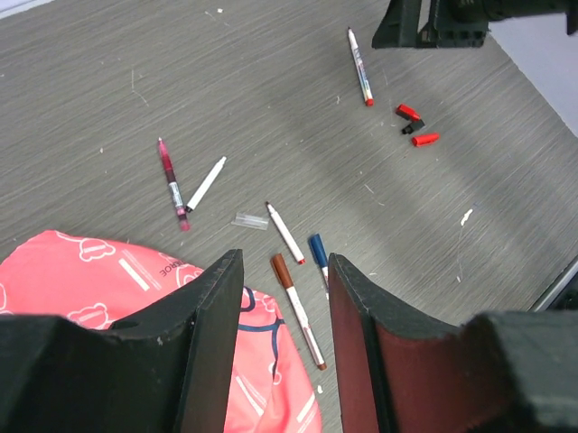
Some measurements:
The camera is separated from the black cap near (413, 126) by 51 centimeters.
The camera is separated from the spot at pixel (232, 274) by 12 centimeters.
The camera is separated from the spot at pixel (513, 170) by 54 centimeters.
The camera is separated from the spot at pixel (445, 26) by 35 centimeters.
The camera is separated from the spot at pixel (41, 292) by 33 centimeters.
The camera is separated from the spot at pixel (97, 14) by 46 centimeters.
